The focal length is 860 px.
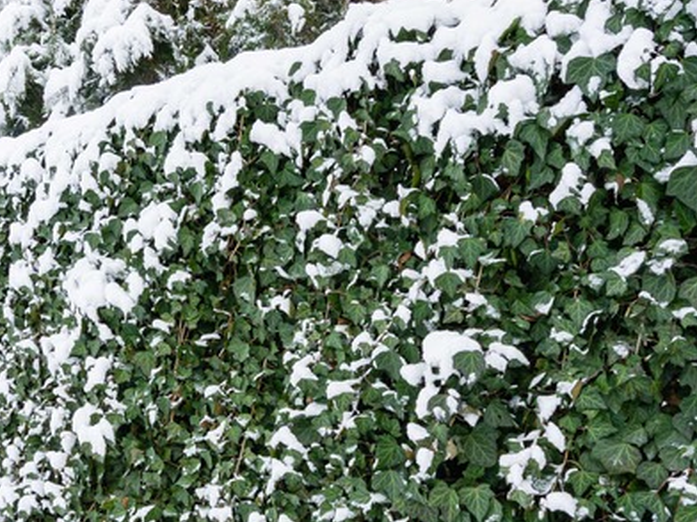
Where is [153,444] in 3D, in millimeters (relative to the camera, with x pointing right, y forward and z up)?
(-685, 2965, -649)

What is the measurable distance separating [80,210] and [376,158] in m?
1.46

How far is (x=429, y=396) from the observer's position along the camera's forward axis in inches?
84.1

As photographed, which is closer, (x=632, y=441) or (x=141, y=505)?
(x=632, y=441)

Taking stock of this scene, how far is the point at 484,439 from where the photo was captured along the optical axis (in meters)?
2.09

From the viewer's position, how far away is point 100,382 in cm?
309

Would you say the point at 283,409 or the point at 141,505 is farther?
the point at 141,505

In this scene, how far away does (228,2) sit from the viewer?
21.2 ft

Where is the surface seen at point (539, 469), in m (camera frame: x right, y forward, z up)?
(0.42, 1.98, -0.47)

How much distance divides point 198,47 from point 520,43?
15.3 feet

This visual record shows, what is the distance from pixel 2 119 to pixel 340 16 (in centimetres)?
269

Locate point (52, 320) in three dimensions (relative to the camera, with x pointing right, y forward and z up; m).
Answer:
(-1.20, 3.38, -0.24)

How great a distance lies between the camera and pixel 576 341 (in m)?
1.97

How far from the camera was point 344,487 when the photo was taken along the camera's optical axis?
2339mm

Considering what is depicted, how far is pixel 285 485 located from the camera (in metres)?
2.51

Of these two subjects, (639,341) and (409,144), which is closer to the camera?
(639,341)

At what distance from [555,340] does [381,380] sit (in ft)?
1.62

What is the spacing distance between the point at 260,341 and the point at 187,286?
369 millimetres

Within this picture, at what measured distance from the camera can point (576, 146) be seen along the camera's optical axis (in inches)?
78.1

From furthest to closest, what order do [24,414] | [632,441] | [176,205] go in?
[24,414] > [176,205] > [632,441]

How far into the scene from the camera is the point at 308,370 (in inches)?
96.2

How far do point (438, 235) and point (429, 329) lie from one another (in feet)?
0.78

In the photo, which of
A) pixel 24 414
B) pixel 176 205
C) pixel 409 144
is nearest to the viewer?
pixel 409 144
